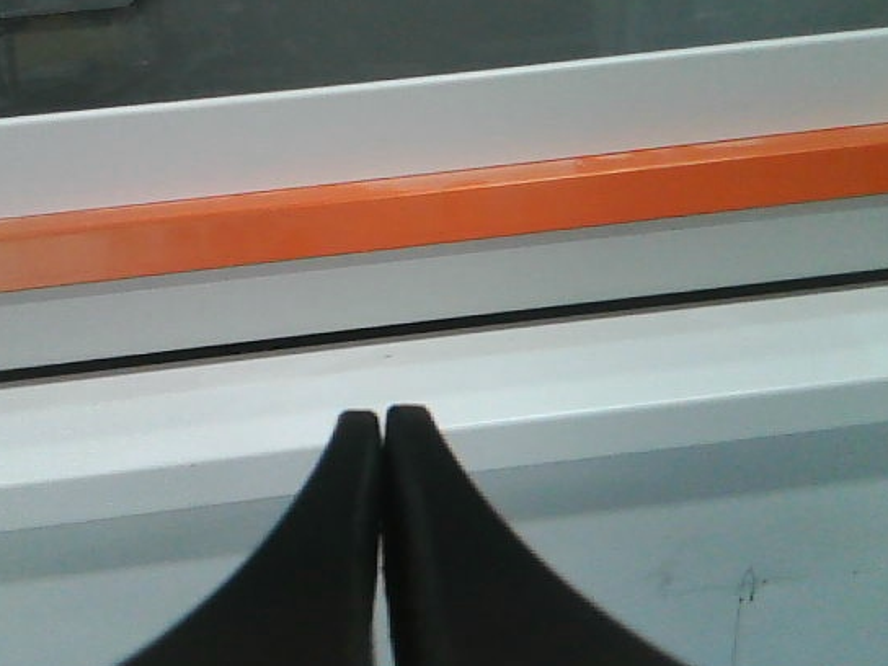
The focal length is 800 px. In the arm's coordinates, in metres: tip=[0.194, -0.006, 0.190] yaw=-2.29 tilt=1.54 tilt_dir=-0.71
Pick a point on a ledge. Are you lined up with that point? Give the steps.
Ledge: pixel (663, 369)
Going straight down, the gripper lands at: (401, 634)
Offset right in the image ≈ 0.099 m
Offset up in the image ≈ 0.157 m
Image right, in the arm's axes = (cos(yaw), sin(yaw)) = (cos(-2.29), sin(-2.29)) = (-0.659, -0.752)
Image up, in the arm's axes = (-sin(yaw), cos(yaw)) = (0.752, -0.659)
Move = offset right × image right + offset up × image up = 0.099 × (-0.659, -0.752) + 0.157 × (0.752, -0.659) = (0.053, -0.178) m
New position = tip + move = (0.194, -0.006) + (0.053, -0.178) = (0.247, -0.184) m
Distance to move = √(0.053² + (-0.178)²) = 0.186 m
Lined up (within 0.02 m)? 0.186 ≥ 0.02, so no
